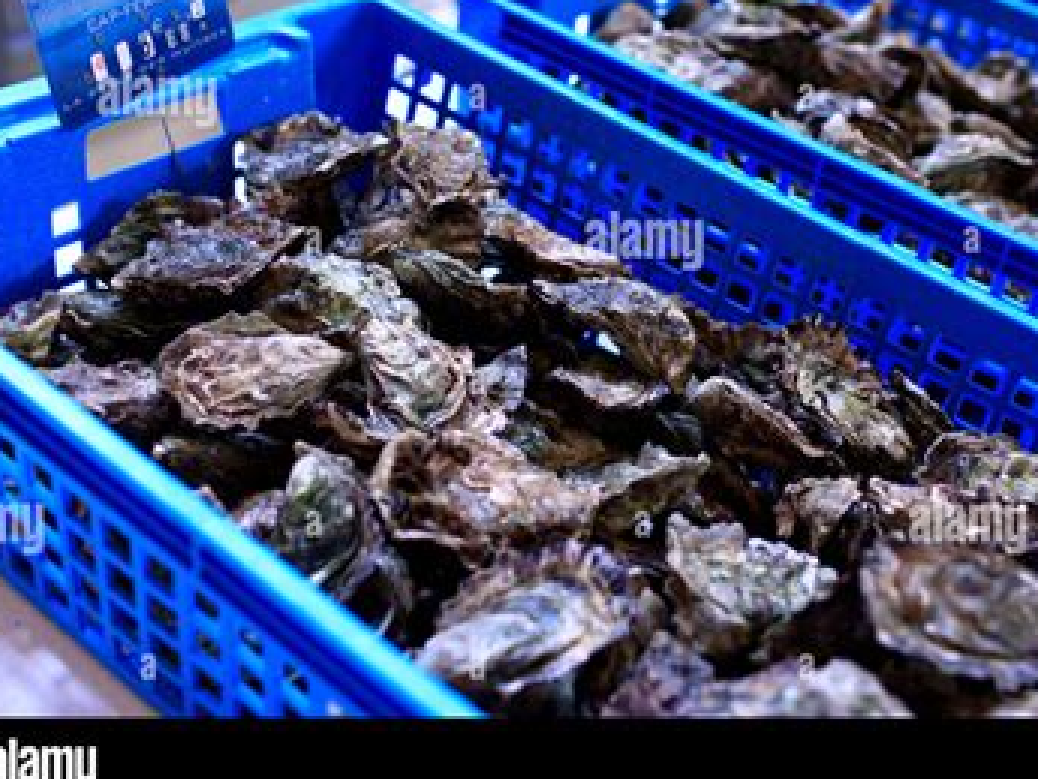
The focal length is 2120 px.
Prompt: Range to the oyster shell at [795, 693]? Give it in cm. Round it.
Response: 90 centimetres

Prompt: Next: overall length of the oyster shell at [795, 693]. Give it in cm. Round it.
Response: 9 centimetres

